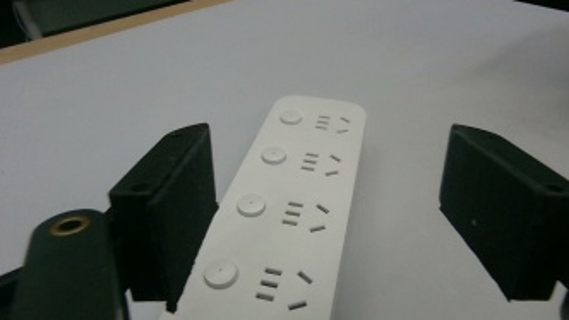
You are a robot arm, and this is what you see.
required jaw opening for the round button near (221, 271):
1.5 centimetres.
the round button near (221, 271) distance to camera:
17.0 centimetres.
